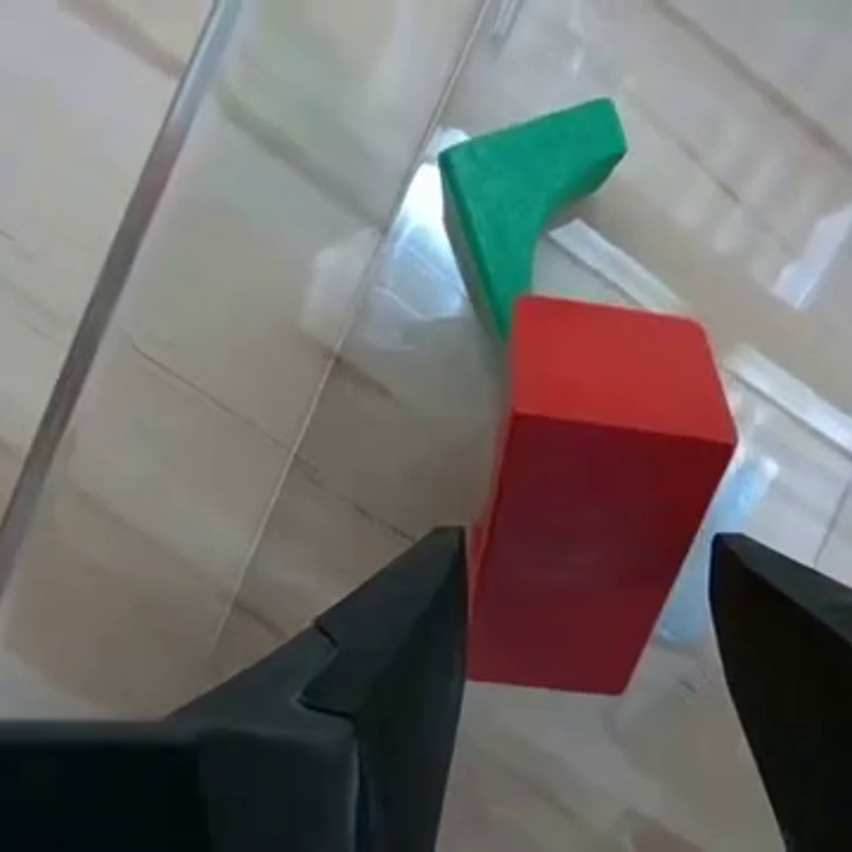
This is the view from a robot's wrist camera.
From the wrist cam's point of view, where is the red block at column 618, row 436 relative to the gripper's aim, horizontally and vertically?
Right by 0.001 metres; up by 0.020 metres.
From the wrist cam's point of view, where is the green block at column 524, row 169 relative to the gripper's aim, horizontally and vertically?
Left by 0.012 metres; up by 0.052 metres.
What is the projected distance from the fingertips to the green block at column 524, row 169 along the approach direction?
0.032 metres.
